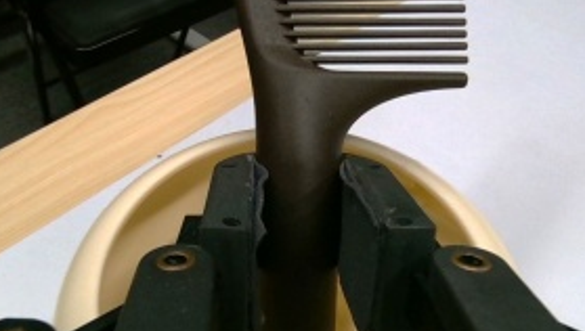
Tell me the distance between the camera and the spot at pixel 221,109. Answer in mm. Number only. 313
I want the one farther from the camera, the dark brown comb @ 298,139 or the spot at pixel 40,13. spot at pixel 40,13
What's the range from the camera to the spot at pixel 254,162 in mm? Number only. 103
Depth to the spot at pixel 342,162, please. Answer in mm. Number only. 105
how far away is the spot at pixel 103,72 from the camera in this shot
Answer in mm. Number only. 1414
